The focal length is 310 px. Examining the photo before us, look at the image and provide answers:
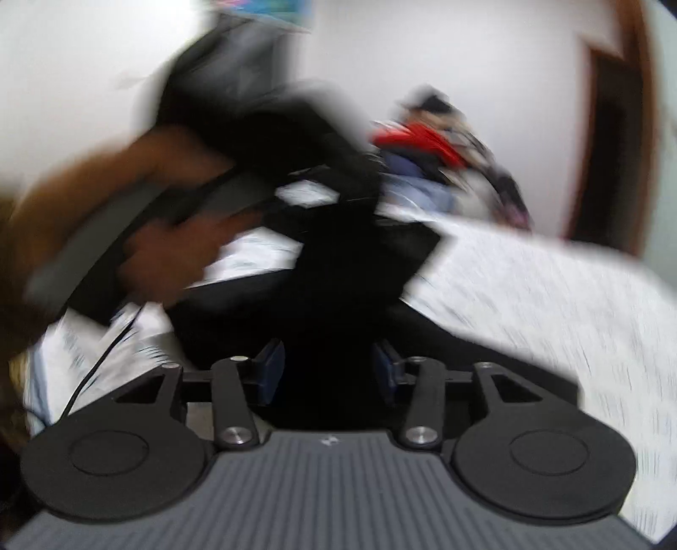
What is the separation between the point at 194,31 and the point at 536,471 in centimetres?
310.7

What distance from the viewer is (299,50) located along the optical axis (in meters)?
2.866

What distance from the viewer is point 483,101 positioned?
237.9 centimetres

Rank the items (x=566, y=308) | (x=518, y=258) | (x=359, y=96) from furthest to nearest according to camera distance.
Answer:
(x=359, y=96) > (x=518, y=258) > (x=566, y=308)

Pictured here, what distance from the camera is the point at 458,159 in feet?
7.636

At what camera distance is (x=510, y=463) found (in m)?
0.044

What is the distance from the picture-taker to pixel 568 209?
2.257 metres

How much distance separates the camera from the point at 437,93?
7.650 ft

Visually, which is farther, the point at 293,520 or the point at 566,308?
the point at 566,308

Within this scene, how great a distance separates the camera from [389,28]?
2593 mm

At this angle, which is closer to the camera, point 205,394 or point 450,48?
point 205,394

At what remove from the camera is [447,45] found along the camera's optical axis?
93.12 inches

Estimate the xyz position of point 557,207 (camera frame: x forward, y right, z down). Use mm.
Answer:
(2316, 2058, -578)

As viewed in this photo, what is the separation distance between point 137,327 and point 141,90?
2470 mm

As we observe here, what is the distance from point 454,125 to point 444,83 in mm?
571

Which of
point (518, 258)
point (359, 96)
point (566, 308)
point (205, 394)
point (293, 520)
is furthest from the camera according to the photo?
point (359, 96)

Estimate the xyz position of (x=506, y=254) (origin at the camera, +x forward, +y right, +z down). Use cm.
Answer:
(58.5, 36.2, -3.4)

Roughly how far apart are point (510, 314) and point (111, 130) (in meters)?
2.547

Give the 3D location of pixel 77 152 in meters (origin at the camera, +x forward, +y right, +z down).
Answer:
(1.571, -1.799, -0.842)

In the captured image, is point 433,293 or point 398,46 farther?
point 398,46

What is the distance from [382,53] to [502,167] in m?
1.706

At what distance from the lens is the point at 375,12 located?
2607 mm

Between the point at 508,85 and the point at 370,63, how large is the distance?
1443 millimetres
